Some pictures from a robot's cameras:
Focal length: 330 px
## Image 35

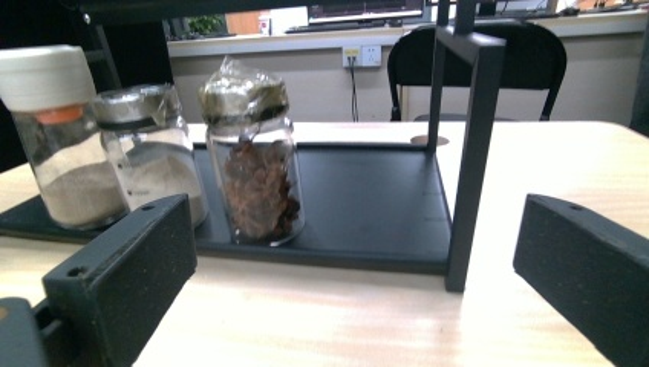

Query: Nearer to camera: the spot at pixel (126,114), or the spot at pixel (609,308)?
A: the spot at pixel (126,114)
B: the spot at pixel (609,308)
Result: B
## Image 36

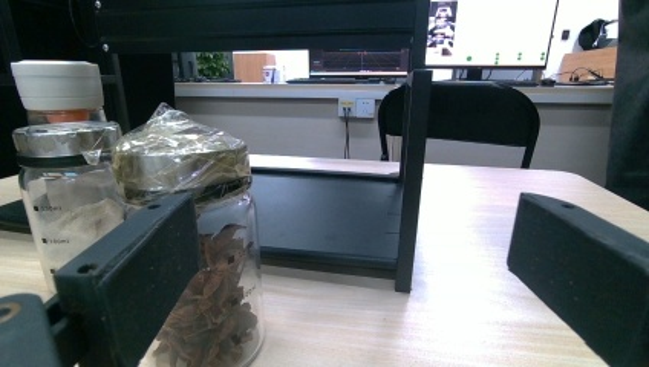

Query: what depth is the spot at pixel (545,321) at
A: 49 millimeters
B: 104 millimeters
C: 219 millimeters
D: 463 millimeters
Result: C
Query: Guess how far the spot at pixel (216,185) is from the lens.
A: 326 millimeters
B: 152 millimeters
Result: B
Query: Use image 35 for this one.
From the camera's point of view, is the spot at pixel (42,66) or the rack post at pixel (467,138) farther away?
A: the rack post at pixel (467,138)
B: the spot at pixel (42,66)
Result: B
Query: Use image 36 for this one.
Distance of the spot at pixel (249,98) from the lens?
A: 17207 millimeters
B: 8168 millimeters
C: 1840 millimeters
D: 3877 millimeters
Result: C
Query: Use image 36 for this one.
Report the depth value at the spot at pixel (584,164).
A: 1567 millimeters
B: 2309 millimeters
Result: A
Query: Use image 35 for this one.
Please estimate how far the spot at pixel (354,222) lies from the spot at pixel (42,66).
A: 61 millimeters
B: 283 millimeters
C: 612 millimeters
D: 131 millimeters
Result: B
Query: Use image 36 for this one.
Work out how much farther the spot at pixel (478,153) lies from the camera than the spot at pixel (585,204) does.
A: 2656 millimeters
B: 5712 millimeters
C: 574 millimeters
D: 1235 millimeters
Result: D
